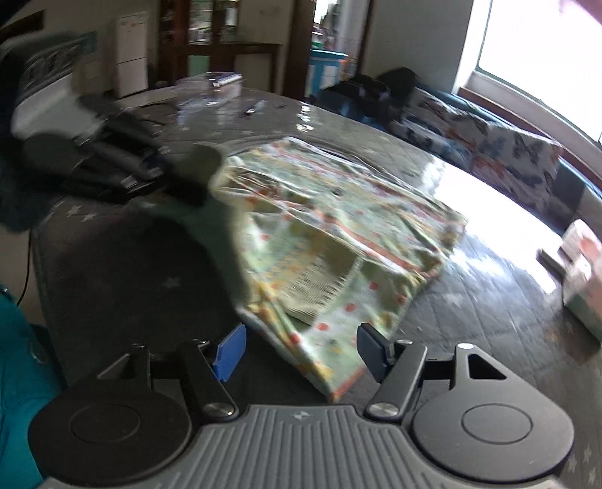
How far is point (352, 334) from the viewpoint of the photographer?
20.1 centimetres

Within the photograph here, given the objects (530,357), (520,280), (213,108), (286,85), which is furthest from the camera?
(286,85)

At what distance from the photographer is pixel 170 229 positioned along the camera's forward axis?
27.2cm

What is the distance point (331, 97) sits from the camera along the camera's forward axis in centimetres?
140.4

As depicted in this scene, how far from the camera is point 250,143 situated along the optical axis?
446 millimetres

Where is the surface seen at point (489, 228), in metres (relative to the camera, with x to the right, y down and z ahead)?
(0.295, -0.051, 0.364)

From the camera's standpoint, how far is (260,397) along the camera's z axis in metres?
0.170

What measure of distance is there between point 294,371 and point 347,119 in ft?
2.054

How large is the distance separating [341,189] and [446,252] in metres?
0.160

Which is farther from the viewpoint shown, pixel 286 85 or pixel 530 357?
pixel 286 85

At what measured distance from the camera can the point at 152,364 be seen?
78mm

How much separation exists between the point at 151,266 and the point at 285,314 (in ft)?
0.441

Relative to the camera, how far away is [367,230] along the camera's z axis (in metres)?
0.309

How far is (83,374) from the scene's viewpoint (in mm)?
151

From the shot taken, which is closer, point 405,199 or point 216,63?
point 405,199

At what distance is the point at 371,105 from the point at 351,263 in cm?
152.3

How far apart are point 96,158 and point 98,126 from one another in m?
0.045

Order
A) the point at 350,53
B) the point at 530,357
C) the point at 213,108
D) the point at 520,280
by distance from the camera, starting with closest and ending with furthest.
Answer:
the point at 530,357, the point at 520,280, the point at 213,108, the point at 350,53

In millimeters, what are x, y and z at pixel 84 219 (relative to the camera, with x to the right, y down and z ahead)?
(-269, -50, 267)

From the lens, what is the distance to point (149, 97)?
301.5 centimetres

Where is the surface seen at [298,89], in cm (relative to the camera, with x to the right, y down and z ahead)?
(-2.3, -182.5, 258.9)

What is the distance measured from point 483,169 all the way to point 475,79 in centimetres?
120.5

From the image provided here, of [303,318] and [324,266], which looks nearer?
[303,318]
